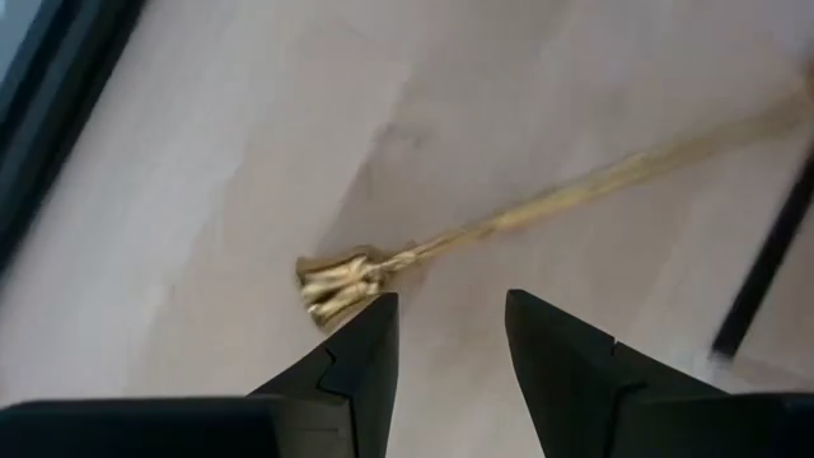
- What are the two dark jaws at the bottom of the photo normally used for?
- Grasping and holding objects
- Tell me the sideways offset of the candlestick seen at (510, 223) relative to the end effector. I need it in centimetres. Round it.
- 3cm right
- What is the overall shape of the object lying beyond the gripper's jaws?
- Long, thin rod with a flared end
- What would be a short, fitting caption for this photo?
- Gripper approaching a slender gold object
- How far in front of the end effector tip, along its axis, is the candlestick seen at (510, 223) in centimetres? Round it.
- about 8cm
